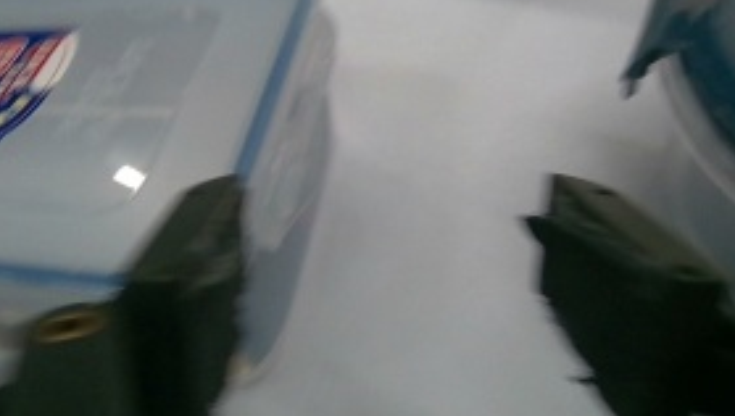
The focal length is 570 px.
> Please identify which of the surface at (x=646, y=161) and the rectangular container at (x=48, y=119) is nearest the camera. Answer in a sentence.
The surface at (x=646, y=161) and the rectangular container at (x=48, y=119) differ in depth, and the closer of them is the rectangular container at (x=48, y=119).
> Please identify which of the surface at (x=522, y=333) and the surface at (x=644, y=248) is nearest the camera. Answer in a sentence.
The surface at (x=522, y=333) and the surface at (x=644, y=248) differ in depth, and the closer of them is the surface at (x=644, y=248).
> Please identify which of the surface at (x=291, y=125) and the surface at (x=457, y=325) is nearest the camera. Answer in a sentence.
The surface at (x=291, y=125) and the surface at (x=457, y=325) differ in depth, and the closer of them is the surface at (x=291, y=125).
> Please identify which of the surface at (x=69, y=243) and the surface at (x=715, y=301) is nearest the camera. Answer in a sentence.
The surface at (x=69, y=243) and the surface at (x=715, y=301) differ in depth, and the closer of them is the surface at (x=715, y=301).
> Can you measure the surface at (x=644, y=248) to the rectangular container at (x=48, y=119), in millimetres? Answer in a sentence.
In the real scene, the surface at (x=644, y=248) and the rectangular container at (x=48, y=119) are separated by 148 millimeters, point to point.
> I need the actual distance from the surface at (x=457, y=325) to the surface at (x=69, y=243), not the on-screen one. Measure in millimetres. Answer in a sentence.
In the real scene, the surface at (x=457, y=325) and the surface at (x=69, y=243) are separated by 113 millimeters, point to point.
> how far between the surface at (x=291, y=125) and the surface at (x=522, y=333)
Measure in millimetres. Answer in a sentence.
The vector from the surface at (x=291, y=125) to the surface at (x=522, y=333) has a length of 93 millimeters.
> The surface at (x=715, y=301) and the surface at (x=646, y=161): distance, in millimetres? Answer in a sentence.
The segment joining the surface at (x=715, y=301) and the surface at (x=646, y=161) has a length of 151 millimeters.
